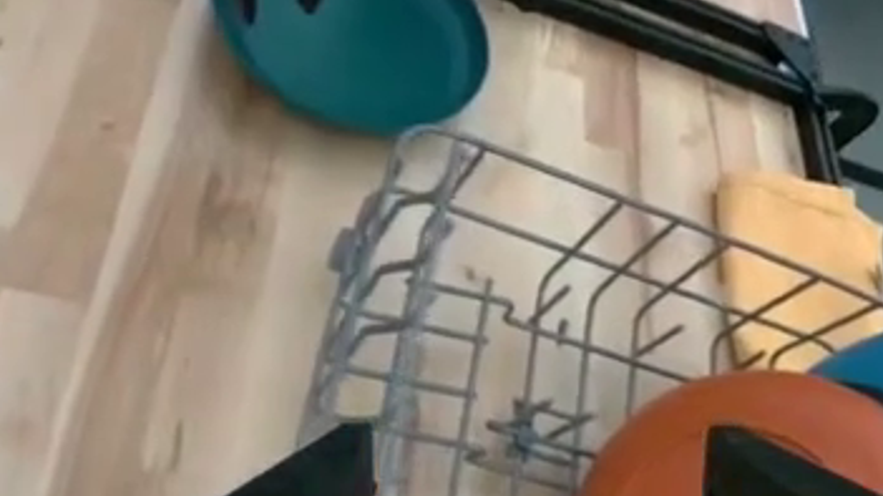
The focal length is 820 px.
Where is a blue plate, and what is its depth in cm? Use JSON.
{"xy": [373, 64], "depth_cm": 56.8}
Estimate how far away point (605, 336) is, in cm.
55.2
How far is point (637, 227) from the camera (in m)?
0.61
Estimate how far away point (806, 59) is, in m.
0.76
